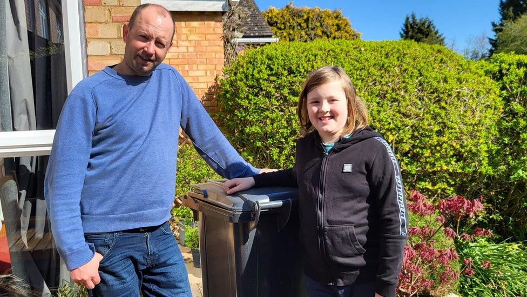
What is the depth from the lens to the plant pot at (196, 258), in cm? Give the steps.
Edges: (195, 249), (196, 267)
Physical size parallel to the image plane ≈ 18.2 cm
Apparent size = √((196 - 195)² + (267 - 249)²) = 18 px
Focal length ≈ 450 px
Distance from the camera = focal length · physical size / apparent size = 450 · 18.2 / 18 = 455.0 cm
